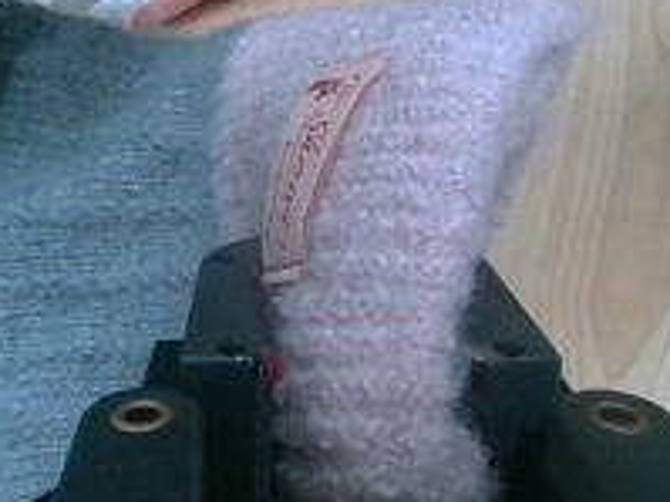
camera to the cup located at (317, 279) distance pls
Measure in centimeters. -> Not in view
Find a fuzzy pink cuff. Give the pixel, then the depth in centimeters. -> (382, 240), 8.8 centimeters
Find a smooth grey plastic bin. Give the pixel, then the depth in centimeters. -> Not found
